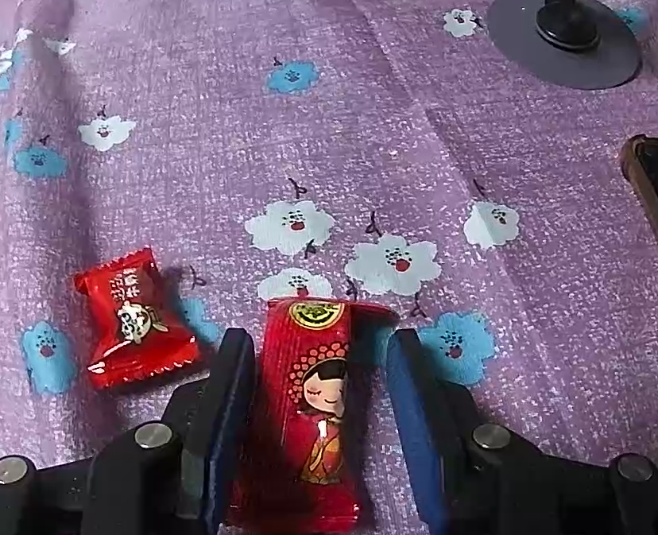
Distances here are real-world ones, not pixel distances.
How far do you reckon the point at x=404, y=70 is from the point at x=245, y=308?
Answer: 128 mm
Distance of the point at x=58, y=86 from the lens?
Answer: 208 mm
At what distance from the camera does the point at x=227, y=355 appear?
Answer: 109 mm
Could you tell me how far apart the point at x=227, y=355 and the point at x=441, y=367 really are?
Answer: 57 mm
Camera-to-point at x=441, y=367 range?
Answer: 128 mm
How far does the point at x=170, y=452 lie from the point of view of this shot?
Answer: 78 mm
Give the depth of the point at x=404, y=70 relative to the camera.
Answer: 201 mm
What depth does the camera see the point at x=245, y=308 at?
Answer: 143 mm
